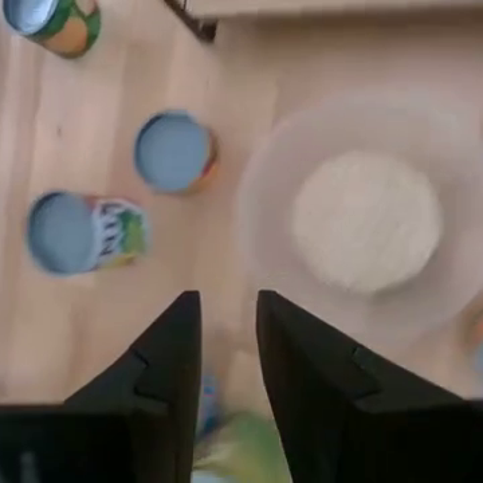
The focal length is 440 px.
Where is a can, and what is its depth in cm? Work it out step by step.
Position in the image: (57, 22)
Edge pixels: (15, 29), (99, 29)
Apparent size = 99 - 15 = 84 px
Real size: about 7.1 cm
Depth = focal length * real size / apparent size = 440 * 7.1 / 84 = 37.2 cm
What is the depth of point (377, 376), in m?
0.065
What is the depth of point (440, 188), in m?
0.286
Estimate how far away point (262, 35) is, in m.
0.341
